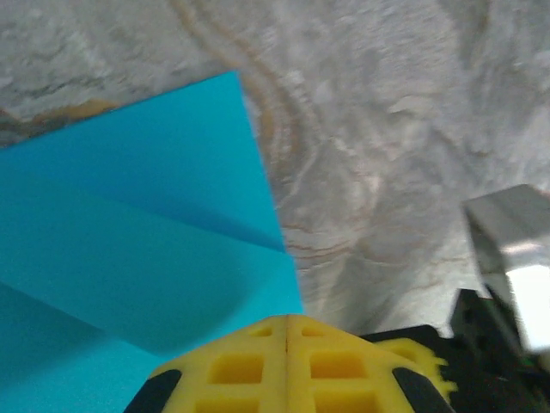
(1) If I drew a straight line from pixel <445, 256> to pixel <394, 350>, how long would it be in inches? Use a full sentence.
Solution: The direct distance between pixel <445, 256> and pixel <394, 350> works out to 4 in.
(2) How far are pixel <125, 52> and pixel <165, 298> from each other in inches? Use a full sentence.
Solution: A string stretched from pixel <125, 52> to pixel <165, 298> would measure 3 in.
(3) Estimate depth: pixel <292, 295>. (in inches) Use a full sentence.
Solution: The distance between the camera and pixel <292, 295> comes out to 5 in.
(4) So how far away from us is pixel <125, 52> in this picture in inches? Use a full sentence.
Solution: The distance between the camera and pixel <125, 52> comes out to 3 in.
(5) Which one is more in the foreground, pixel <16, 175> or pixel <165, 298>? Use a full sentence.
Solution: In the depth comparison of pixel <16, 175> and pixel <165, 298>, the closer one is pixel <16, 175>.
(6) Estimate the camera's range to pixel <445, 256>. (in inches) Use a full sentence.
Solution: The depth at pixel <445, 256> is 9 in.
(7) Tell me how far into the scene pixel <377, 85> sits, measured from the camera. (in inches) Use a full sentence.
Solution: Pixel <377, 85> is at a depth of 6 in.
